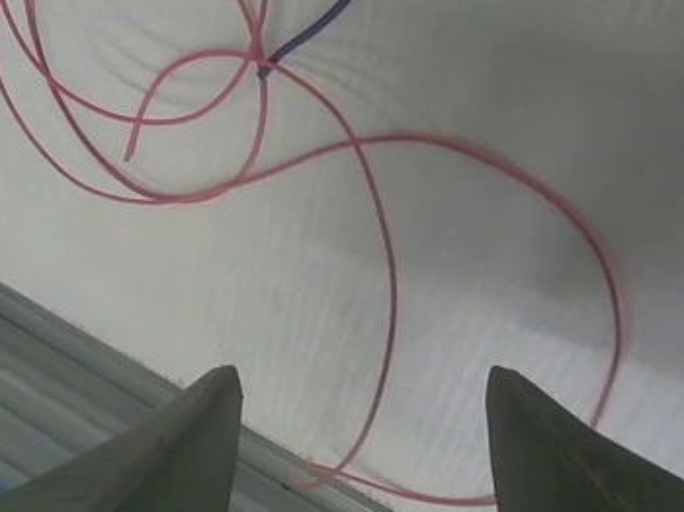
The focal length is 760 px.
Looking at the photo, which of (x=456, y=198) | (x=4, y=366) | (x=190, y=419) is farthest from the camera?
(x=4, y=366)

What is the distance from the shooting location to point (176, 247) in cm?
20.6

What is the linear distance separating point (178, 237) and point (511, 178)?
0.303 ft

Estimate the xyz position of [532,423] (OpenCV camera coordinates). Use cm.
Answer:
(2.7, 2.4, 10.7)

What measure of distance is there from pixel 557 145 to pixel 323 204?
2.21 inches

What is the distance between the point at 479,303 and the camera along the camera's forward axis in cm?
17.0

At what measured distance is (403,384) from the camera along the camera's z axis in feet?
0.622

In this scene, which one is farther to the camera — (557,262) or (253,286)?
(253,286)

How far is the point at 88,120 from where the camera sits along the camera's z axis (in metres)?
0.201

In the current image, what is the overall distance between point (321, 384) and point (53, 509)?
0.128 metres

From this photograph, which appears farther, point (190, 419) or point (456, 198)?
point (456, 198)

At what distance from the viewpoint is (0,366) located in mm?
267

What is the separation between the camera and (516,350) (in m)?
0.170

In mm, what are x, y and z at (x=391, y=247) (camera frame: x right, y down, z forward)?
(12, -2, 175)

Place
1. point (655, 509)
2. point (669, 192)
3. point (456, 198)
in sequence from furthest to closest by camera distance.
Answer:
point (456, 198) → point (669, 192) → point (655, 509)

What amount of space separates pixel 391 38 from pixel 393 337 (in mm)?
70

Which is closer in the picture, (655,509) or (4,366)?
(655,509)

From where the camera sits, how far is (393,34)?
0.154 m

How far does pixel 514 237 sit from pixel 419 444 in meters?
0.066

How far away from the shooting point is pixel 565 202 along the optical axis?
15.1cm

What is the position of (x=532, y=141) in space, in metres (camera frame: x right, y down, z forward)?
(0.037, -0.022, 0.150)

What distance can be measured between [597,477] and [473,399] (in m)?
0.096

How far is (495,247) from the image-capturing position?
0.163 meters
